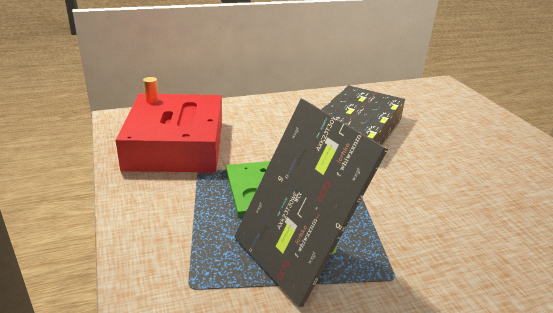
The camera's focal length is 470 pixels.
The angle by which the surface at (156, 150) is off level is 90°.
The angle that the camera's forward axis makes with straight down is 58°.
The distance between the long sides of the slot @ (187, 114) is 3cm.
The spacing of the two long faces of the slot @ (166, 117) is 2cm.
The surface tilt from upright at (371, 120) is 90°.
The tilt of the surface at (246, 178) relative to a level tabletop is 0°.
